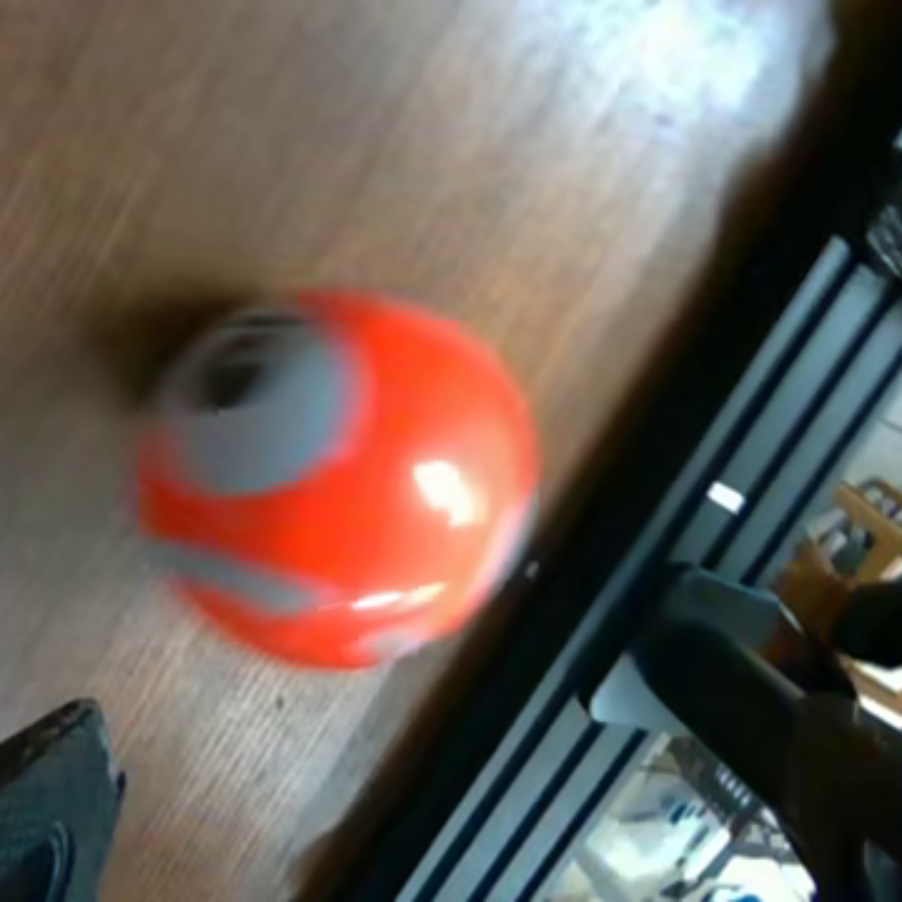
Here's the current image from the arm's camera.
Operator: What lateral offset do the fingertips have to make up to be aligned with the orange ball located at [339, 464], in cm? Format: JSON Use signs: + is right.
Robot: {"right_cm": -1.5}
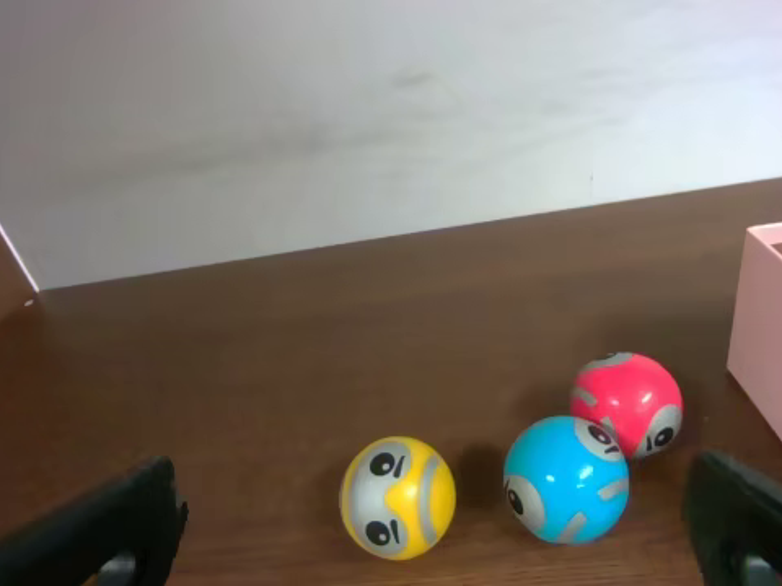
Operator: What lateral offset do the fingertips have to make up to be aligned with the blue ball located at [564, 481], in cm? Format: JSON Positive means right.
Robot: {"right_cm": 5.6}
